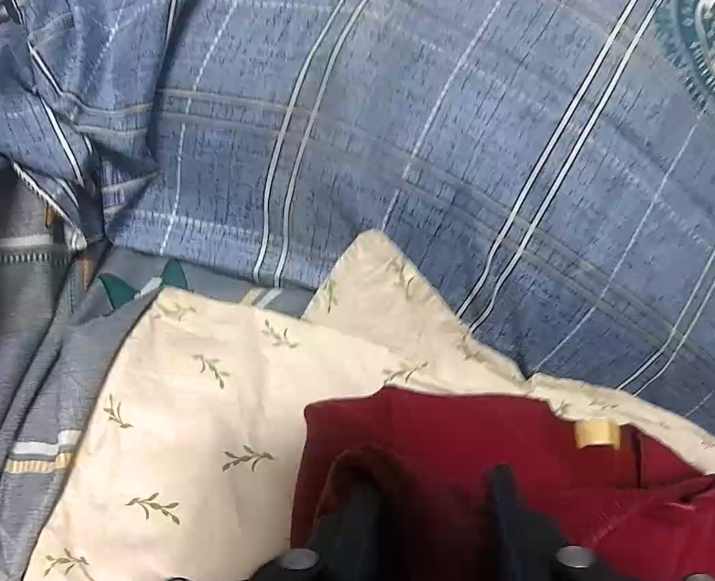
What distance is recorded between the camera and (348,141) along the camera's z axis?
0.19 meters

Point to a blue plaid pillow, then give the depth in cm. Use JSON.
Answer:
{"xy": [496, 139], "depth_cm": 18.5}

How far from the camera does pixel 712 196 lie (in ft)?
0.58

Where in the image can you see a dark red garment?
(462, 448)

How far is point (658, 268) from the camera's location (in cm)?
19.2

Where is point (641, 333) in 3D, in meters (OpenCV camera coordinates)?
(0.160, 0.019, 0.203)

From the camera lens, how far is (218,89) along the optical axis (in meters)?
0.19

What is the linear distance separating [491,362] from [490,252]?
0.06 meters

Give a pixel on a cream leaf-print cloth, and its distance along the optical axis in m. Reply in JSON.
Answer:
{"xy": [187, 393], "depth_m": 0.166}

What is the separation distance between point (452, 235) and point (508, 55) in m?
0.10

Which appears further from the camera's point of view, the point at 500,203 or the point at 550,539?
the point at 500,203

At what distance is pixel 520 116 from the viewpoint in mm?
181

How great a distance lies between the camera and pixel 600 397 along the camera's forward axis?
8.79 inches

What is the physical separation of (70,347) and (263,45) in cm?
16.4

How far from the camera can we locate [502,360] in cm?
22.3

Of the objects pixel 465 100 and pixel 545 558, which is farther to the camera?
pixel 465 100

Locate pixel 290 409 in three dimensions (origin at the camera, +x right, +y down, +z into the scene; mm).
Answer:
(-29, 49, 173)

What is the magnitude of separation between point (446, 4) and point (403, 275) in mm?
137

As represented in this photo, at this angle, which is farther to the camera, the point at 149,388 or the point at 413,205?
the point at 413,205

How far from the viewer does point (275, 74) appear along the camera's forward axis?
7.14 inches
